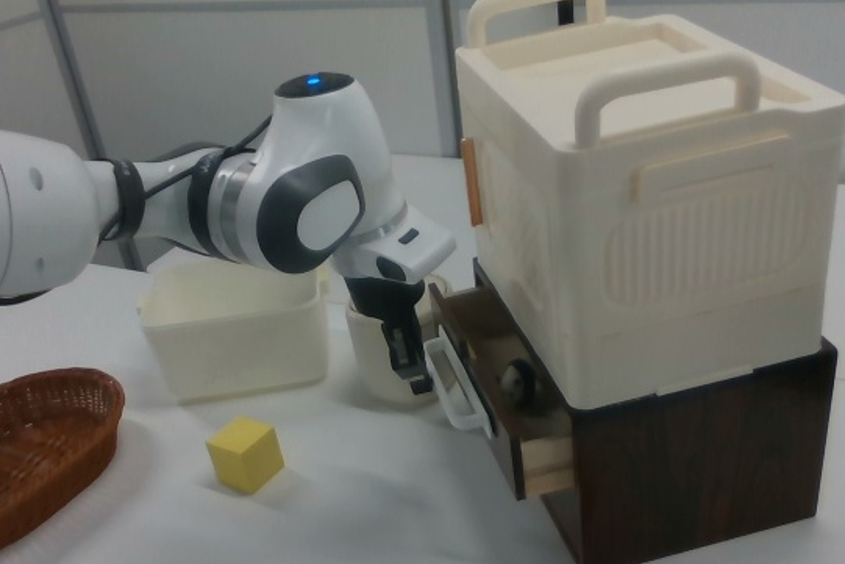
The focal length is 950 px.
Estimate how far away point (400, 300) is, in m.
0.91
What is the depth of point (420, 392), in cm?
101.4
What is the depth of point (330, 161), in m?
0.78
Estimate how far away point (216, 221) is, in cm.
78.6
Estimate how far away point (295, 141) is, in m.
0.77
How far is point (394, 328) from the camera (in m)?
0.93
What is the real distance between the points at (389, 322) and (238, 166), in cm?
22.0
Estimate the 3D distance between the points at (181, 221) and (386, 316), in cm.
21.4
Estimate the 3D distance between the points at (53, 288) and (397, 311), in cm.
36.0
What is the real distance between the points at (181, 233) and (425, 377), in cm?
30.8
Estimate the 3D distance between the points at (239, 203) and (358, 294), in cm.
18.0
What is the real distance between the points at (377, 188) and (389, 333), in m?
0.15
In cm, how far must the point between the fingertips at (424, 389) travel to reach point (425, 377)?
2.4
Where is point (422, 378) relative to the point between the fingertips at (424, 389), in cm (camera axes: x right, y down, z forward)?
-0.2, -1.2, -2.8
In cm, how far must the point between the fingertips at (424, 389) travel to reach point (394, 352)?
7.5
